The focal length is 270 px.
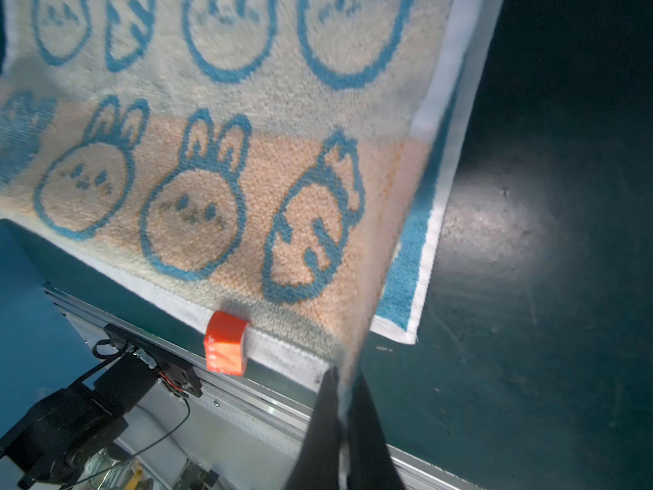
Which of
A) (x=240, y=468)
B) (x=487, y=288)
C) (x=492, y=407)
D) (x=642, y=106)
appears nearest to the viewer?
(x=642, y=106)

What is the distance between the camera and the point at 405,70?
8.4 centimetres

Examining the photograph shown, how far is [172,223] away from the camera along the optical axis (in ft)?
0.400

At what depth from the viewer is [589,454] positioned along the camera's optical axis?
155 mm

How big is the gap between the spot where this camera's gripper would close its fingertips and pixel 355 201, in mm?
61

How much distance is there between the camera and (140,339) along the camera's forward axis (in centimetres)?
42.1

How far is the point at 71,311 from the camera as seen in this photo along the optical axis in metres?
0.542

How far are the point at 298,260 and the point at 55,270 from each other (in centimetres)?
53.5

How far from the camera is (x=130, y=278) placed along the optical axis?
130mm

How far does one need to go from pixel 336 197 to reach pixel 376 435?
6.9cm

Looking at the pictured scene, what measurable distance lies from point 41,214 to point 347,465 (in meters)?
0.179

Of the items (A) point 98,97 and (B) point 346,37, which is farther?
(A) point 98,97

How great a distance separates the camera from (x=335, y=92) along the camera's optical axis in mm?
92

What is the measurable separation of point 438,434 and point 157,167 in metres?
0.246

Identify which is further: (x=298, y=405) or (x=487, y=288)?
(x=298, y=405)

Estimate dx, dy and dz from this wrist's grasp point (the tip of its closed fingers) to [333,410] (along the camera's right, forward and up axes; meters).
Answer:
(-0.001, -0.022, 0.005)

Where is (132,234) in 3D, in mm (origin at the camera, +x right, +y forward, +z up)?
(-87, 127, 5)

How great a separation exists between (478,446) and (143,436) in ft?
2.491

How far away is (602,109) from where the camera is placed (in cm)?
8.1

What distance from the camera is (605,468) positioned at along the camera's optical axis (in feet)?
0.510

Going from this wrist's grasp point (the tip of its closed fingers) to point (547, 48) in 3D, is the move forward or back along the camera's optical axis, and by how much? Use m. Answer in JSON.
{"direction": "back", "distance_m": 0.017}

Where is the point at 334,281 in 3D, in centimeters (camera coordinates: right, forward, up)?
(0.3, 10.3, -1.2)

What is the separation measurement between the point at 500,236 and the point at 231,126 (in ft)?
0.397

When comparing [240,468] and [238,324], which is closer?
[238,324]

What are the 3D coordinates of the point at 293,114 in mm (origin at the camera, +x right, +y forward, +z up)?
(-12, 100, 45)

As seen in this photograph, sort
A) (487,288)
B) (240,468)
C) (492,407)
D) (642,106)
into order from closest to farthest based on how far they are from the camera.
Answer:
(642,106) → (487,288) → (492,407) → (240,468)

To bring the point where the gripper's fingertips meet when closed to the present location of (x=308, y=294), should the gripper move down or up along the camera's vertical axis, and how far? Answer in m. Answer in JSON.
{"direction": "up", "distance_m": 0.028}
